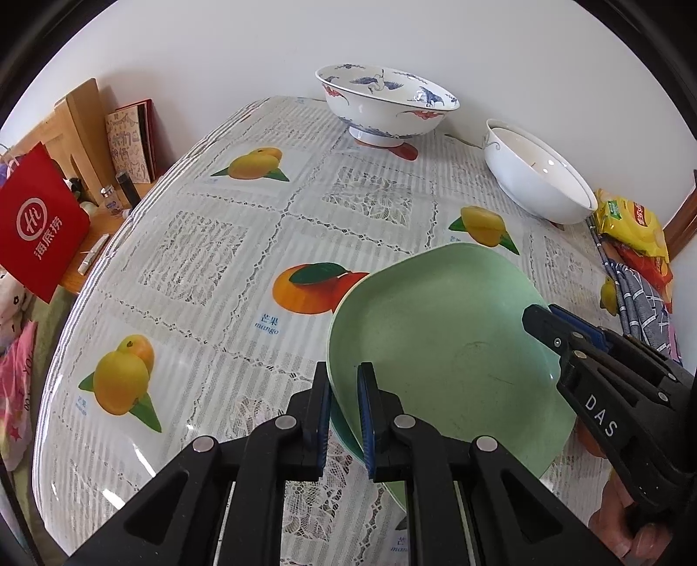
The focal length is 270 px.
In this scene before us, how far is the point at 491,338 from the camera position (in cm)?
15.3

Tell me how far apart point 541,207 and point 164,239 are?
402 millimetres

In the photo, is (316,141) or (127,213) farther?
(127,213)

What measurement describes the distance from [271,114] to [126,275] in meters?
0.300

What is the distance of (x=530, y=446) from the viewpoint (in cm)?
12.1

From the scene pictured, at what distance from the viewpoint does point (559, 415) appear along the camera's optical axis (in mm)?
119

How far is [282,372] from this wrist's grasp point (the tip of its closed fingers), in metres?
0.048

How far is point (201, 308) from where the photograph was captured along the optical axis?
0.171 meters

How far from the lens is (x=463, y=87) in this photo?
286 mm

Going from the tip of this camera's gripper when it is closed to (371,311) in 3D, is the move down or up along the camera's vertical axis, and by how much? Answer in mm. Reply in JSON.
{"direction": "up", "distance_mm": 30}

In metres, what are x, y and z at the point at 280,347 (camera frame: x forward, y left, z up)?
(0.167, 0.040, -0.028)

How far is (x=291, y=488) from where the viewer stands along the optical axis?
12.6cm

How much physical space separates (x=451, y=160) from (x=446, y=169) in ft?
0.103

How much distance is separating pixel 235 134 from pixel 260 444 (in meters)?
0.359

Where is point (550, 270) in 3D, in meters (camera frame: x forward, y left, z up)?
(0.234, -0.231, 0.037)

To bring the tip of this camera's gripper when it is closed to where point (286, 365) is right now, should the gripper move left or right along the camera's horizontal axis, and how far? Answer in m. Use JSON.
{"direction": "left", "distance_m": 0.036}

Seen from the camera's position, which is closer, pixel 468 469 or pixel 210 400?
pixel 468 469

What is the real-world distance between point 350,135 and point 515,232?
0.235 m

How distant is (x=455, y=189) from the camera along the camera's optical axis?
270 mm

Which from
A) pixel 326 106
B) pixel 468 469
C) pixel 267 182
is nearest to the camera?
pixel 468 469

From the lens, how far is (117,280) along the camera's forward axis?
0.556 ft

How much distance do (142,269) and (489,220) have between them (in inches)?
13.05

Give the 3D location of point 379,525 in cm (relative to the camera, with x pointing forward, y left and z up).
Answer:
(11.9, -2.1, -13.3)

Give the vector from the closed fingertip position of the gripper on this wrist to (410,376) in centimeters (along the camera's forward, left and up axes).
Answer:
(0.9, -3.6, -0.5)

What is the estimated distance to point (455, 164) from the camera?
11.79 inches

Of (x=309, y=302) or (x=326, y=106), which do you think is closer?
(x=309, y=302)

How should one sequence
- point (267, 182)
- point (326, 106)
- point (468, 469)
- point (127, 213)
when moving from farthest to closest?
point (127, 213) > point (326, 106) > point (267, 182) > point (468, 469)
